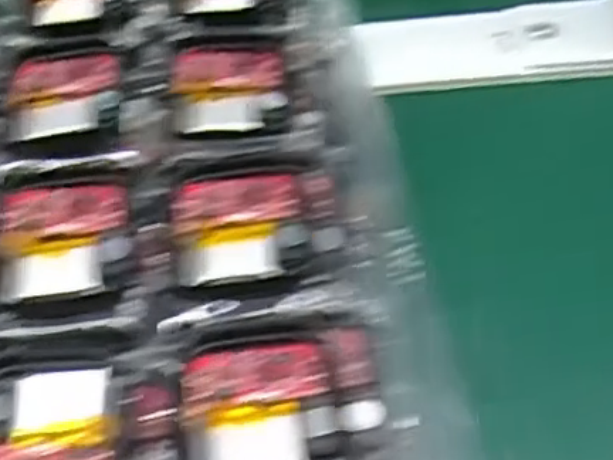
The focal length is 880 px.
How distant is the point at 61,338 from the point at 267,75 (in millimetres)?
105

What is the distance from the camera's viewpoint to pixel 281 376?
0.20 m

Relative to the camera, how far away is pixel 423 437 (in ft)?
0.67

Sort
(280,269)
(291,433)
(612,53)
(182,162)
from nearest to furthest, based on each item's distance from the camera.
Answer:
1. (291,433)
2. (280,269)
3. (182,162)
4. (612,53)

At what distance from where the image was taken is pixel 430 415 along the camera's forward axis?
209mm

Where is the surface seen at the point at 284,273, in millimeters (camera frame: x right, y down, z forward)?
(-6, 11, 223)

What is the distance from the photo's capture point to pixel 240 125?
25.8cm

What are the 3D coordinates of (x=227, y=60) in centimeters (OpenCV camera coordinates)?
(-2.5, -5.2, 27.4)

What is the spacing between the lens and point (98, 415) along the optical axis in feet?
0.65

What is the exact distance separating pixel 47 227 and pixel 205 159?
48 mm

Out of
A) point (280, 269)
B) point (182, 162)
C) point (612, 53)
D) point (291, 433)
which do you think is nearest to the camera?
point (291, 433)

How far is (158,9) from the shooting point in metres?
0.29

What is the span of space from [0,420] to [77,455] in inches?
0.86

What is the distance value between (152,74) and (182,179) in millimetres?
45

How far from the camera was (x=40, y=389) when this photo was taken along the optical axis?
20.1cm

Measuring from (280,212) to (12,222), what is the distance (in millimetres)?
72

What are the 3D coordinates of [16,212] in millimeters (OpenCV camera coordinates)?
(-78, -5, 233)

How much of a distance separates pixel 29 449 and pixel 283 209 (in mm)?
91

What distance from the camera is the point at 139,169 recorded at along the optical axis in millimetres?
244

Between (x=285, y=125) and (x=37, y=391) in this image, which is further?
(x=285, y=125)

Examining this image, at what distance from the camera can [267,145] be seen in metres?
0.25

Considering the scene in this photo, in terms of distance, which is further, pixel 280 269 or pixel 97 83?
pixel 97 83

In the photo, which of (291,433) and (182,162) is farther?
(182,162)
